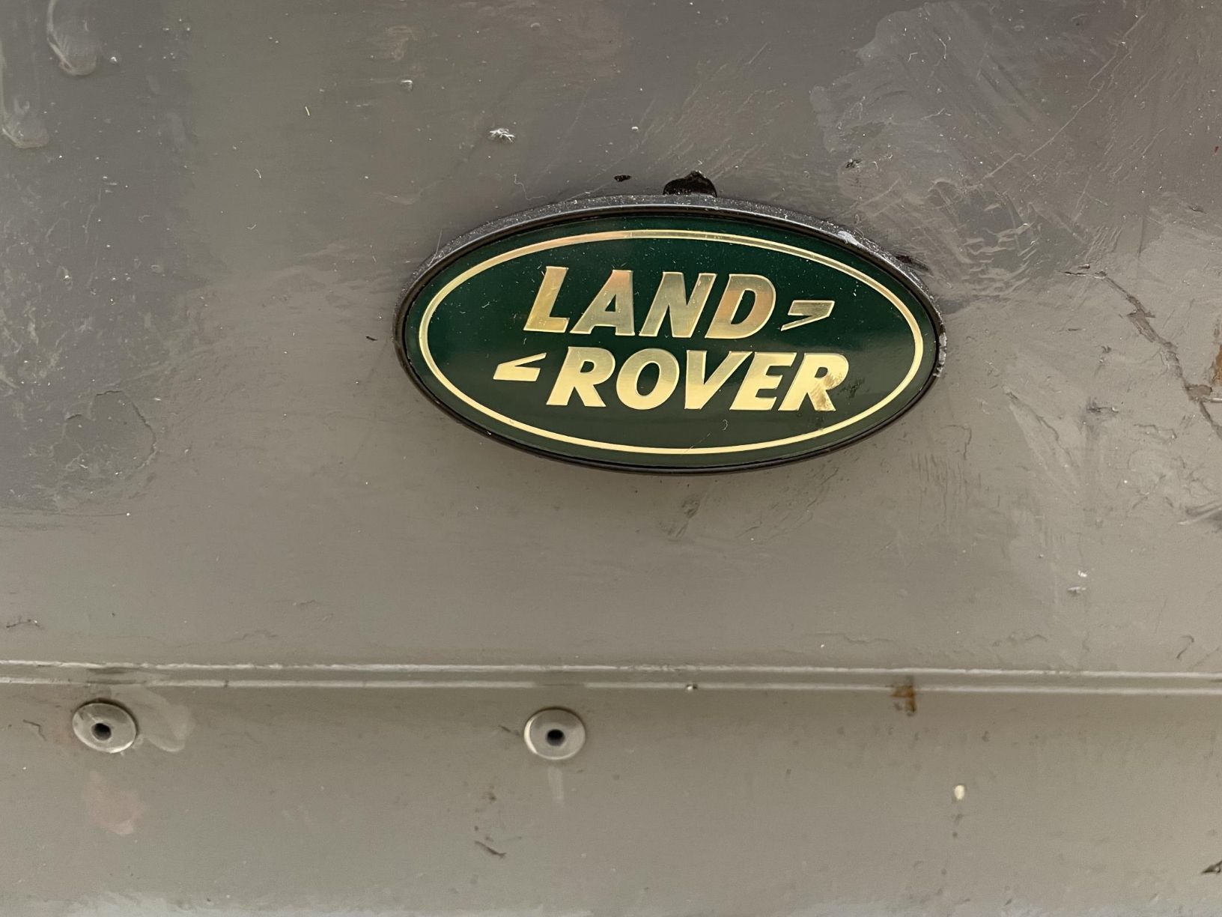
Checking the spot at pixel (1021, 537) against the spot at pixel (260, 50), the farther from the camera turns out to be the spot at pixel (1021, 537).
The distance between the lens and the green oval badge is 225 mm.
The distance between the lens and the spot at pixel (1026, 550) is 251 mm.
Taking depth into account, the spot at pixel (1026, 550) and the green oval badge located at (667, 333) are 77 mm apart.
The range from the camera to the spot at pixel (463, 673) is 258 mm.
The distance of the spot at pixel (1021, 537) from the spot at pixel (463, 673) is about 102 mm.
